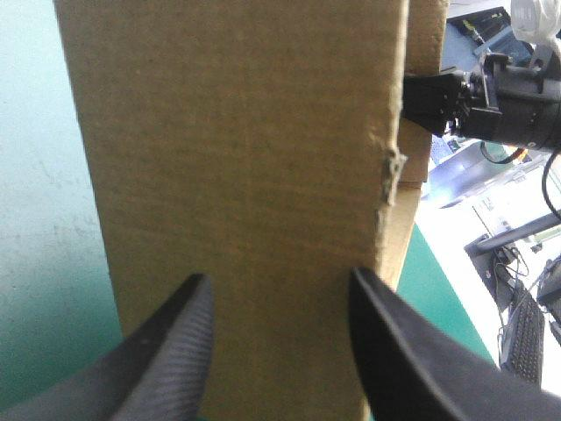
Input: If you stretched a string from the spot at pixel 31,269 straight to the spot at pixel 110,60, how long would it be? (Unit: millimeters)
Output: 302 mm
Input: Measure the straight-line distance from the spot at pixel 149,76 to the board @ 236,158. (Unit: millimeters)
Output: 32 mm
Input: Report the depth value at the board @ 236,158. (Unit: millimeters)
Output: 120 mm
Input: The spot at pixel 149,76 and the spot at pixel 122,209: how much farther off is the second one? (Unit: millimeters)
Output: 23 mm
